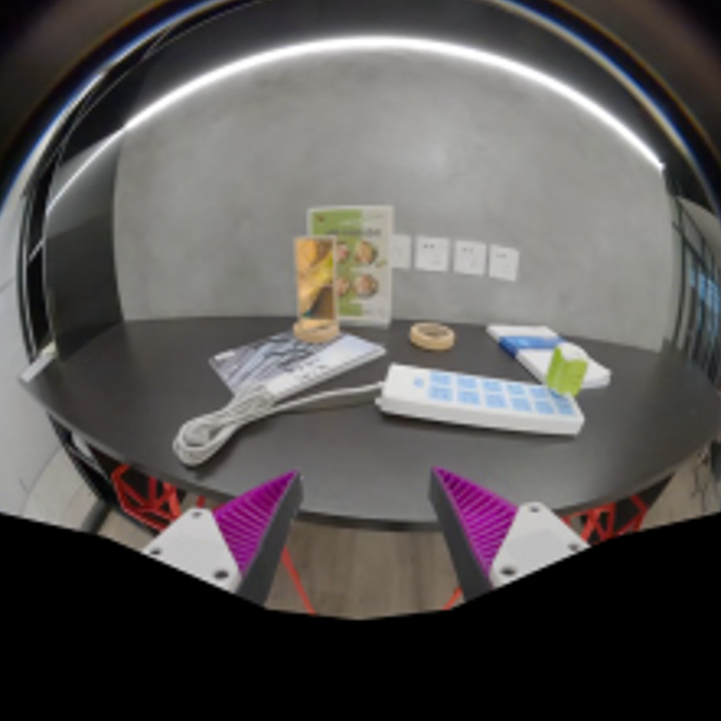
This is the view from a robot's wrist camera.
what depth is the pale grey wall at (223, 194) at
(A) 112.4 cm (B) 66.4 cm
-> (B)
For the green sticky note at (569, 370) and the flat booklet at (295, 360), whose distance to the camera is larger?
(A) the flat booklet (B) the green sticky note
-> (A)
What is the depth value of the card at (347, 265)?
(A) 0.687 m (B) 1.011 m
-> (A)
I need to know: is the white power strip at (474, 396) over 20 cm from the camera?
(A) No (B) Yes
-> (B)
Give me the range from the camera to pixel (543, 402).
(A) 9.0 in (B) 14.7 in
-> (B)
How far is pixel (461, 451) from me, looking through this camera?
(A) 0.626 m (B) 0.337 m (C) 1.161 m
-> (B)
